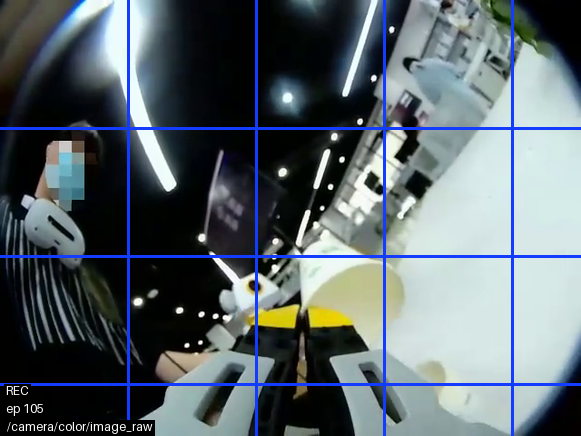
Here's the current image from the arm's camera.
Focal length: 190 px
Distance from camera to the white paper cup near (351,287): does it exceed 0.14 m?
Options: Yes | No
No
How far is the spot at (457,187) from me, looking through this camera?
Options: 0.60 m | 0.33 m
0.60 m
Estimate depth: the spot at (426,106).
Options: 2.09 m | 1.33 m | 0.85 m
2.09 m
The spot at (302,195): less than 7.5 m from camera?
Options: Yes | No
Yes
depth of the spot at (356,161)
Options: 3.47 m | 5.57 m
5.57 m
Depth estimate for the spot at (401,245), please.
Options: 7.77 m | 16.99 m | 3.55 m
3.55 m
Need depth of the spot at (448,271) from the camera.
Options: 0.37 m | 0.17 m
0.37 m
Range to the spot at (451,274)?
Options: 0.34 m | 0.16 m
0.34 m
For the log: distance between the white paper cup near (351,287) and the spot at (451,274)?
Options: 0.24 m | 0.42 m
0.42 m
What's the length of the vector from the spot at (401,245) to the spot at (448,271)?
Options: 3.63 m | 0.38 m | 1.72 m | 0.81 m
3.63 m
